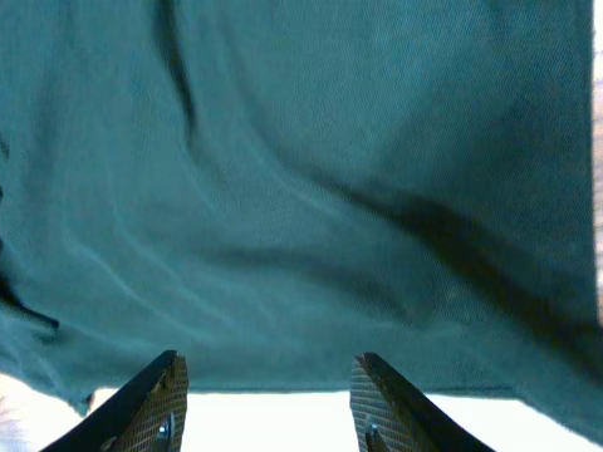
the spot at pixel (58, 406) distance from viewpoint (cm) ... 38.7
closer to viewer the spot at pixel (217, 114) vs the spot at pixel (581, 78) ... spot at pixel (581, 78)
depth order the spot at pixel (8, 396) vs the spot at pixel (466, 133) - farther ... spot at pixel (8, 396)
